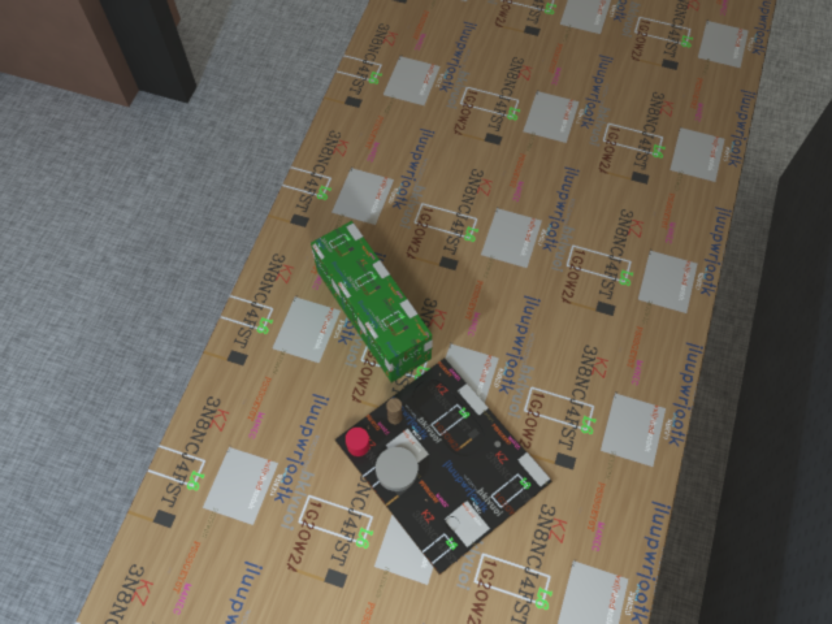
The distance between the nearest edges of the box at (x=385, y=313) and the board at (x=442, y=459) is 1.1 centimeters.
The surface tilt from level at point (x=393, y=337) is 0 deg.
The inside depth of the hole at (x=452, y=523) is 0.5 centimeters.
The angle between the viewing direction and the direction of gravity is 25 deg.
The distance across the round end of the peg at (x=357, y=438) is 2.9 centimeters.
